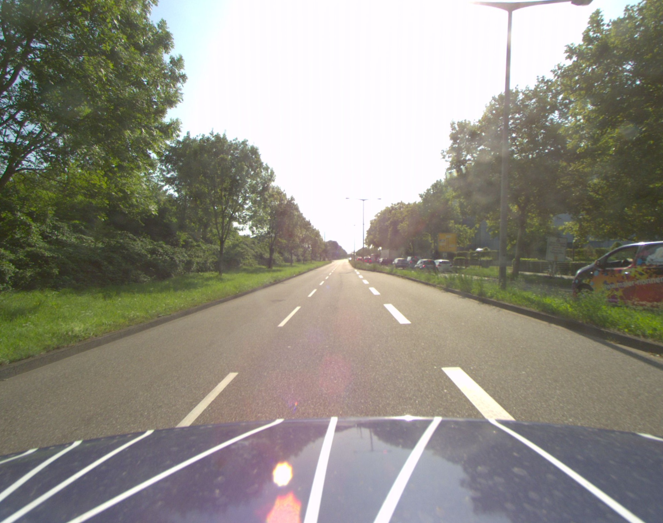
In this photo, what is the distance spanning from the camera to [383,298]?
12.5m

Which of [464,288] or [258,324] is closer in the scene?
[258,324]

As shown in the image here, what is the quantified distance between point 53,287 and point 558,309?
15.8 m

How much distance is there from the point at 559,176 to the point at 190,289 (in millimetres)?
27022

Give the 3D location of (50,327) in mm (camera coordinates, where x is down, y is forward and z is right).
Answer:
(1490, 6994, -6350)

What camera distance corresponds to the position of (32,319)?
758 cm

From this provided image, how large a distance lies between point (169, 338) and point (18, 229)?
426 inches

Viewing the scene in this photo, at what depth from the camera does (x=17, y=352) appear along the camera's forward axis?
524cm

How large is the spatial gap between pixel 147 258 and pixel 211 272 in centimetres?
673

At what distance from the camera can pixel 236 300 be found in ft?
43.0

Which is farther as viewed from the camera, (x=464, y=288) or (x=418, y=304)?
(x=464, y=288)

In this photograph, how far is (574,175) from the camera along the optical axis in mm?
21371

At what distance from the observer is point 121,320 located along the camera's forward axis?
7742mm

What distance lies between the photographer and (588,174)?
2464 cm

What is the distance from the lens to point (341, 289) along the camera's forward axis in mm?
16887

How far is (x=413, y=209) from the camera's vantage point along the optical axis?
157ft

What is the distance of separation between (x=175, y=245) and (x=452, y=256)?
6091cm

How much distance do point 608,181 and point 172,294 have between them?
3368 cm

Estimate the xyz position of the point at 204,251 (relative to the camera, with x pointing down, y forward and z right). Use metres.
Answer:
(-0.96, 29.14, -11.97)

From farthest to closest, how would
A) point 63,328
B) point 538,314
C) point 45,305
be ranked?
point 45,305
point 538,314
point 63,328

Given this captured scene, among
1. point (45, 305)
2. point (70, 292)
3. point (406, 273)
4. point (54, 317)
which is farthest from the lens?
point (406, 273)

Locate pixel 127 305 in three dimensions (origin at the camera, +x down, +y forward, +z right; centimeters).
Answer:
(140, 974, -642)
